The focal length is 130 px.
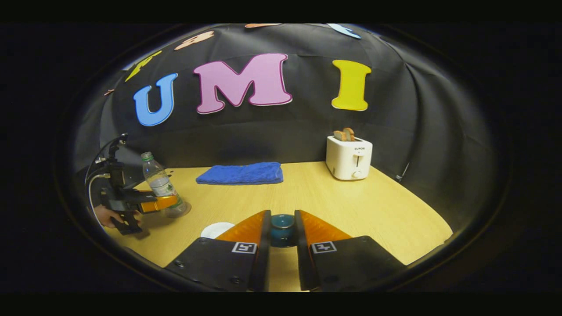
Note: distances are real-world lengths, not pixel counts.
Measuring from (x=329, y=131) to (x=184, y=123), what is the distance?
622mm

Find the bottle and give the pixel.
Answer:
(160, 184)

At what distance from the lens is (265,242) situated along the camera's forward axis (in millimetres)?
79

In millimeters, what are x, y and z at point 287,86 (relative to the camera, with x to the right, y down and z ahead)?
(21, -307, 356)

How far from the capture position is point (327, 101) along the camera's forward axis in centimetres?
38.7

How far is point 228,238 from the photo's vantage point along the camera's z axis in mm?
79

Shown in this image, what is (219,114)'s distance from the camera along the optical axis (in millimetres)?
419

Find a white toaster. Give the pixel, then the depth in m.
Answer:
[348, 156], 0.345 m

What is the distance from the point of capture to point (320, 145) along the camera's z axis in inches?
20.06

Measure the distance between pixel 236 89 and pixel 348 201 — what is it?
20.58 inches

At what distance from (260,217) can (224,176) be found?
1.273 feet

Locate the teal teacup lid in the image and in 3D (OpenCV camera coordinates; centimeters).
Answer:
[282,225], at (0.1, 6.3, 11.9)

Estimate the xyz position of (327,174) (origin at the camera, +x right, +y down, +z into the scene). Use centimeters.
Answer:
(16.3, 2.4, 45.4)

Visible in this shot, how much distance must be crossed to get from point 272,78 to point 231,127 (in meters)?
0.26

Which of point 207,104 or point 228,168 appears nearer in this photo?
point 207,104

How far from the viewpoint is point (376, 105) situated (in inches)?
14.01

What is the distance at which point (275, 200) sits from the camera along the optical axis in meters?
0.34

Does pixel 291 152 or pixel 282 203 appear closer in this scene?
pixel 282 203

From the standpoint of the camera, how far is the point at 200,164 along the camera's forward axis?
57.5 cm

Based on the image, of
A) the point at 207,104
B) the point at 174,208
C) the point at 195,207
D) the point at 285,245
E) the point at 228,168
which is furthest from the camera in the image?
the point at 228,168

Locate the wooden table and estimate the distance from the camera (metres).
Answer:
(351, 206), 0.283 metres

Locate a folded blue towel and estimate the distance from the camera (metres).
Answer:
[240, 173], 0.475 metres
